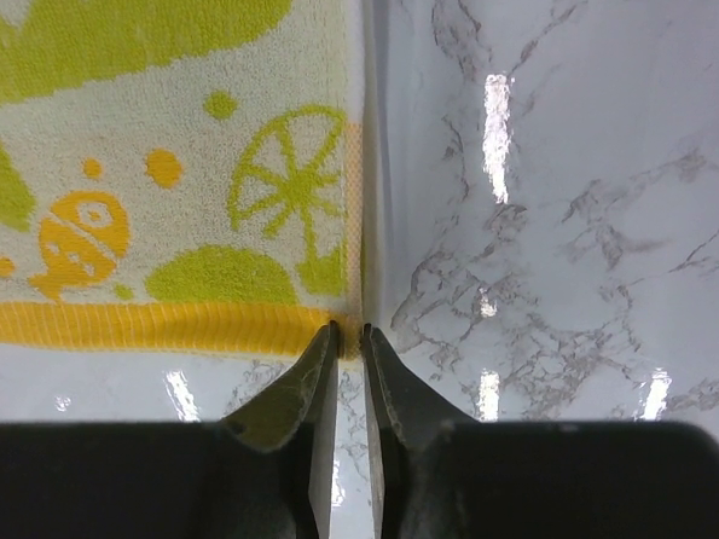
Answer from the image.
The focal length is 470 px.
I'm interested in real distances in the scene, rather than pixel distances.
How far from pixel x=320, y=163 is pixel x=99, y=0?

approximately 7.1 cm

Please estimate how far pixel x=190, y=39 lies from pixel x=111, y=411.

approximately 15.9 cm

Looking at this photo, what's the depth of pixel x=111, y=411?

approximately 20.3 cm

